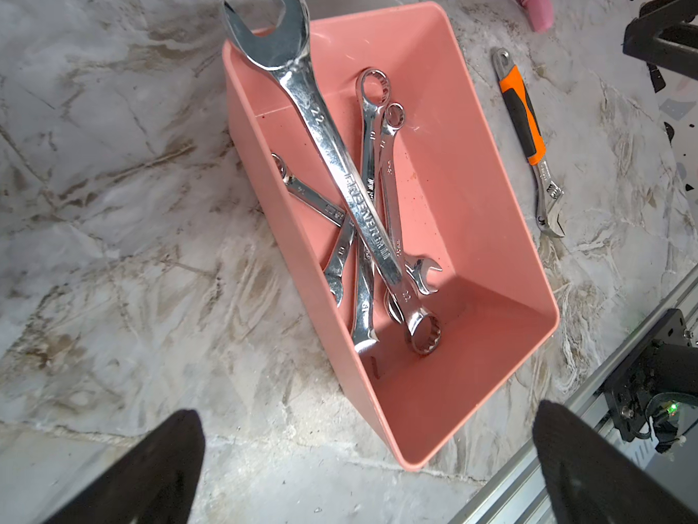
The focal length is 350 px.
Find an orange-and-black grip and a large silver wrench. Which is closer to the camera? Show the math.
Orange-and-black grip: at (514, 89), depth ≈ 36.7 cm
Large silver wrench: at (277, 52), depth ≈ 16.8 cm
Compare the depths: 16.8 < 36.7
Closer: large silver wrench
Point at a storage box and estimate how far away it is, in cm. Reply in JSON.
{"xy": [414, 396], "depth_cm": 24.1}
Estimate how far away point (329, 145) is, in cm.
19.3
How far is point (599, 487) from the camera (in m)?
0.068
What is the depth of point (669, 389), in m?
0.402
